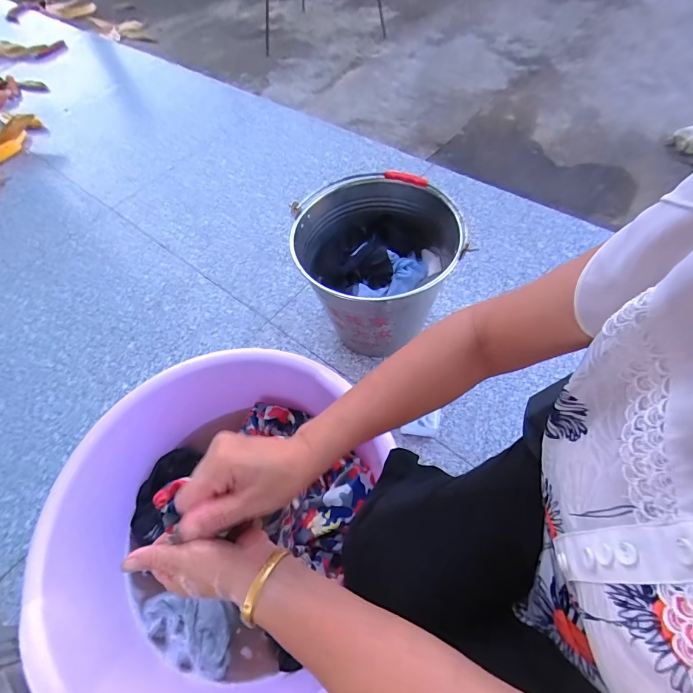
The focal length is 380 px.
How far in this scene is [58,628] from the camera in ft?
1.714

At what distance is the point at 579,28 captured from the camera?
159.9 centimetres

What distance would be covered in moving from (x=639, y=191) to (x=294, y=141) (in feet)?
3.773

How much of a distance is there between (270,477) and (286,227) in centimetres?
95.4

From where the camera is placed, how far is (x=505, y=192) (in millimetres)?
1084

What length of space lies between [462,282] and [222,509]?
2.798 ft

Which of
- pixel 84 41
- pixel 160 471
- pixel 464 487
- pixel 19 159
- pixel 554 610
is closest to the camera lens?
pixel 554 610

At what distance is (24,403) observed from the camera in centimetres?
90.9

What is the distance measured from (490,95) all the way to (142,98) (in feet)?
4.619

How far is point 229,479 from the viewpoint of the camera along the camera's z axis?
27.8cm

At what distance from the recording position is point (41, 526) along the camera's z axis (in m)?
0.585

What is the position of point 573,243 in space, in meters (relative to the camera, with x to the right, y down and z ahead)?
(0.609, -0.276, 1.014)

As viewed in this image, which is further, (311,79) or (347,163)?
(311,79)

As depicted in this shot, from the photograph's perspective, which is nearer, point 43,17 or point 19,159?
point 19,159

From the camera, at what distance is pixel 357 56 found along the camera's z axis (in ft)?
5.552

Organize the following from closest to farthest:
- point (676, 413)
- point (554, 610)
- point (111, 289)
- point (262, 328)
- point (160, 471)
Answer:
point (676, 413), point (554, 610), point (160, 471), point (262, 328), point (111, 289)

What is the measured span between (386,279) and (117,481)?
63.8 centimetres

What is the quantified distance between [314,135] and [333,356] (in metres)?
0.871

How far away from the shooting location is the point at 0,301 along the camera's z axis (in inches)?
42.30

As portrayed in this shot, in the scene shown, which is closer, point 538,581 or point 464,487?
point 538,581

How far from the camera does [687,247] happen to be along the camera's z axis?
0.200 meters

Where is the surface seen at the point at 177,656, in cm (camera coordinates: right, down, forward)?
(-27.1, 49.7, 60.6)

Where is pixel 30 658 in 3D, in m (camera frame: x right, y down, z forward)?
(-0.417, 0.411, 0.499)
